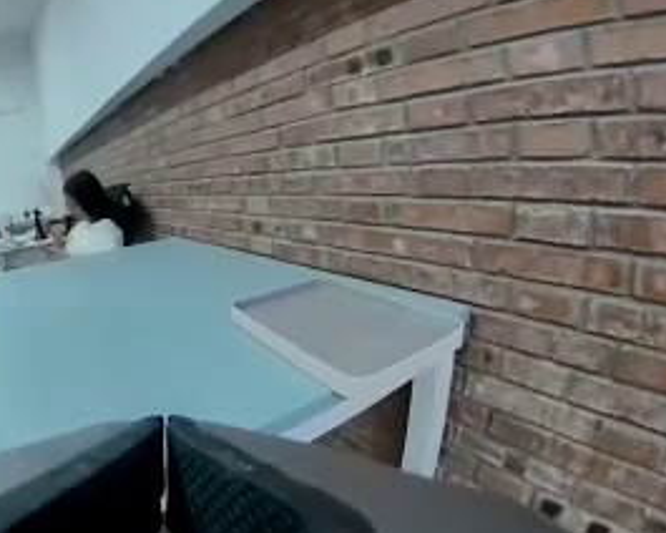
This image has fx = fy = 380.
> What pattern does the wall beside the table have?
It has rows of reddish-brown bricks separated by lighter mortar lines.
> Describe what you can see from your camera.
A shallow tray sits at the corner of a light blue table with a white leg, next to a brick wall, with a dark-haired person in the background and your dark gripper at the bottom.
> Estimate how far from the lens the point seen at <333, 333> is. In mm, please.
574
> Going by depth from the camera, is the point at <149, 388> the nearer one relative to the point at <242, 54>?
Yes.
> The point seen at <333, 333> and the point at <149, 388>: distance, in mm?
270
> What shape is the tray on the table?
Rectangular with rounded corners
